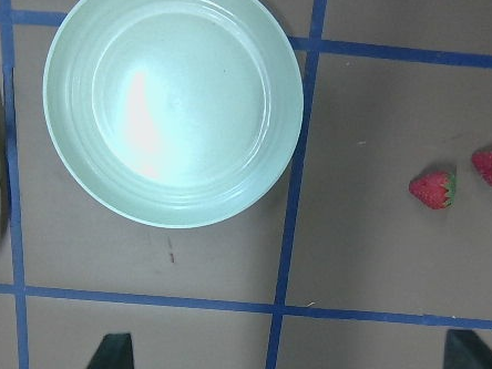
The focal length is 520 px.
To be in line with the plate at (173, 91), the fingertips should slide 7.9 centimetres left.
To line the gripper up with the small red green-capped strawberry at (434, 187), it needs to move 13.3 centimetres right.
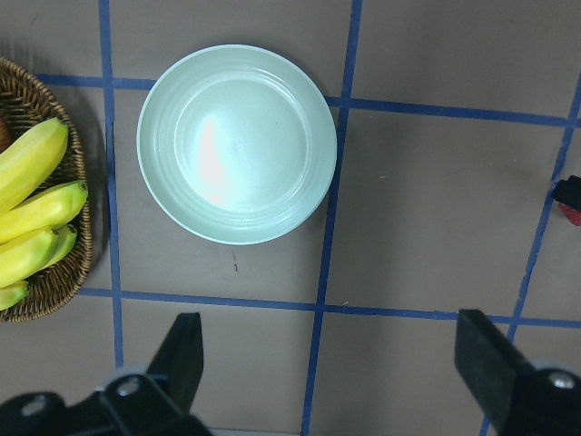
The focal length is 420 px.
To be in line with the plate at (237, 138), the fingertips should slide 8.1 centimetres left.
